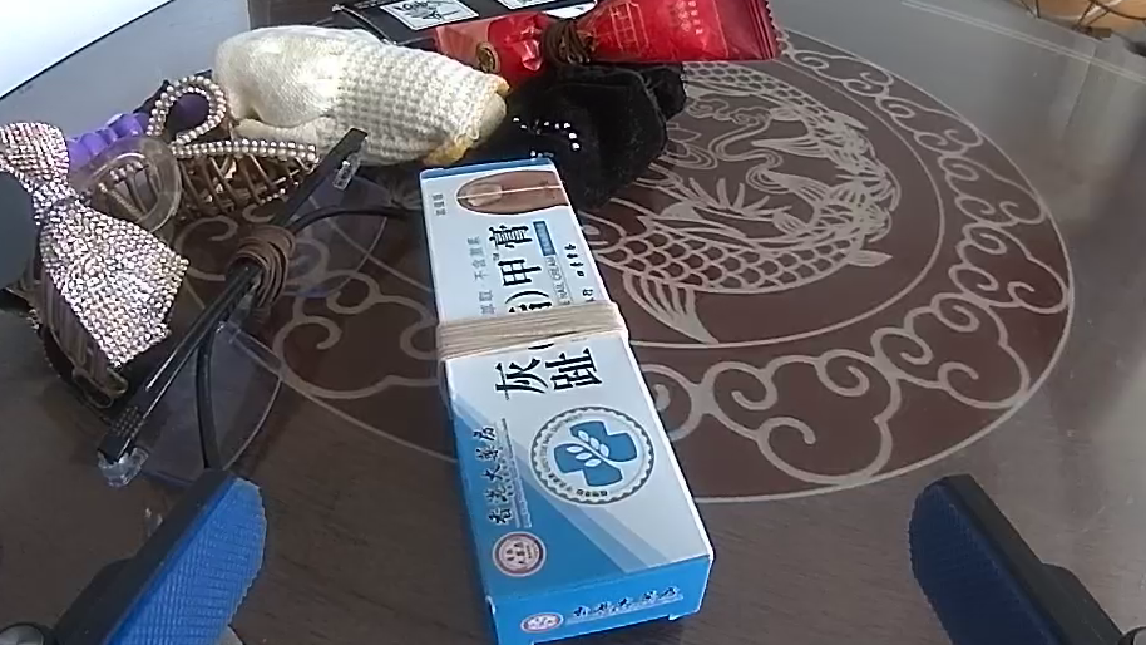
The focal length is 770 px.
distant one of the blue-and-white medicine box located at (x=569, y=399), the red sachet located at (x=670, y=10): red sachet
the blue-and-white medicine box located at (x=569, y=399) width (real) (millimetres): 41
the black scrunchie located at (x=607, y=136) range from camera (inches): 9.6
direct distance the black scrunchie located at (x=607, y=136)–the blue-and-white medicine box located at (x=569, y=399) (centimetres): 10.9
